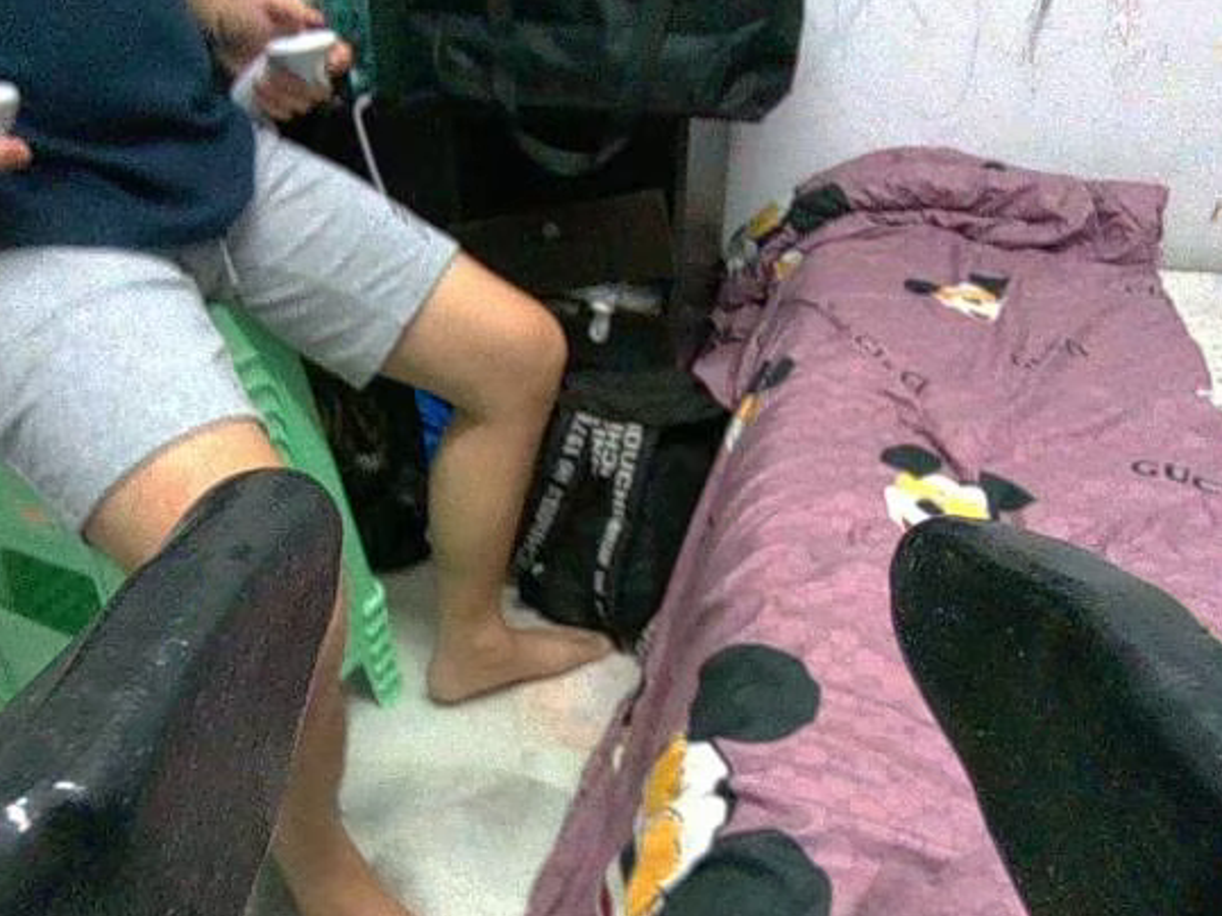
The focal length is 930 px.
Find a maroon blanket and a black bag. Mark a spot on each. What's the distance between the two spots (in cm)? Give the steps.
Maroon blanket: at (955, 338), depth: about 105.9 cm
Black bag: at (629, 28), depth: about 98.9 cm
Offset across the image: about 49.7 cm
Depth offset = 105.9 - 98.9 = 7.0 cm
Distance = sqrt(offset across the image^2 + depth offset^2) = sqrt(49.7^2 + 7.0^2) = 50.2 cm
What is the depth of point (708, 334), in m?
1.439
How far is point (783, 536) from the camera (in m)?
0.762
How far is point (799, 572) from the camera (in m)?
0.714
